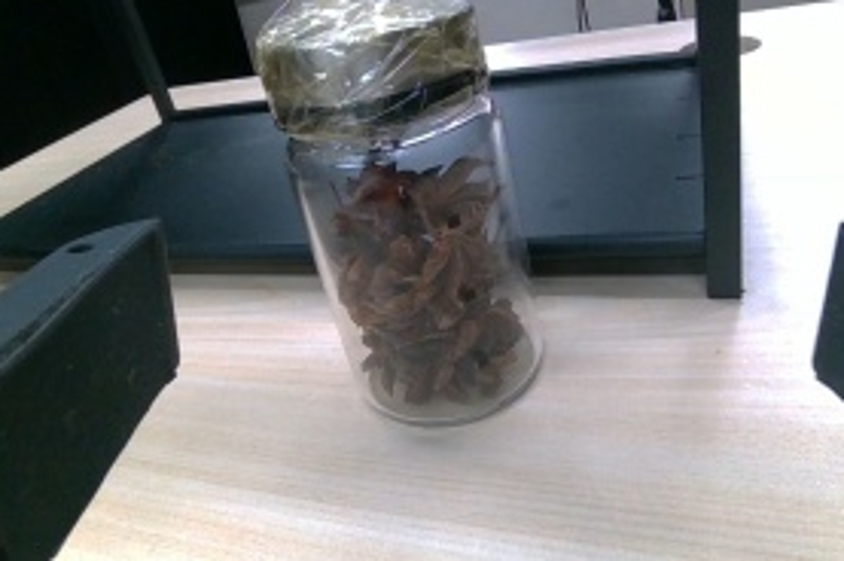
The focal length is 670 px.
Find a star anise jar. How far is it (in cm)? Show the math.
Pixel: (425, 211)
Opposite edges: (304, 211), (502, 164)
Size in pixels = sqrt((502 - 304)^2 + (211 - 164)^2) = 204 px
True size ≈ 6.0 cm
Distance from the camera = focal length * true size / size in pixels = 670 * 6.0 / 204 = 19.7 cm
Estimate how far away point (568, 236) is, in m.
0.269
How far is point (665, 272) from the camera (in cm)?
26.8
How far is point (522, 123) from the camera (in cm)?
41.1
